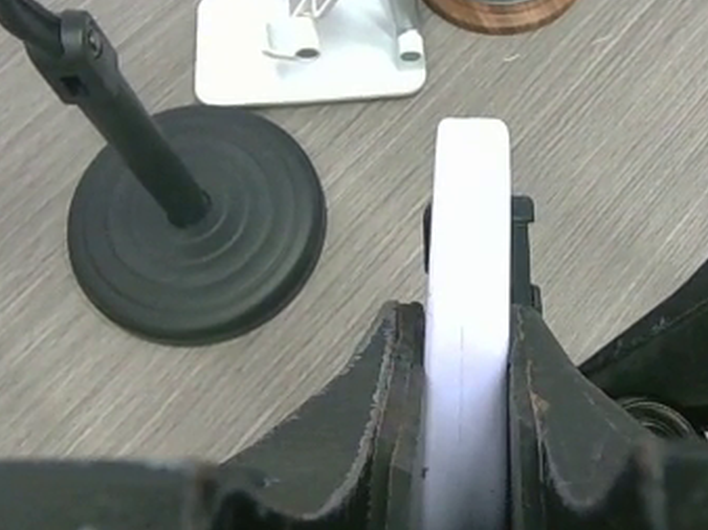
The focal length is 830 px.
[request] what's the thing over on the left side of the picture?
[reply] a black stand with a round base
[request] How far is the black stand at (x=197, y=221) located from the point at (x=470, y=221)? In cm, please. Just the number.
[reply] 25
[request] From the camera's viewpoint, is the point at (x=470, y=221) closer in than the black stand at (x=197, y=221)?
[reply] yes
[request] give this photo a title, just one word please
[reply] gripped
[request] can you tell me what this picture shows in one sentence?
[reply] a dark gripper holds a slim white object above a grey wood-grain surface, with a round-based black stand, a white base and part of a wood-rimmed disc nearby.
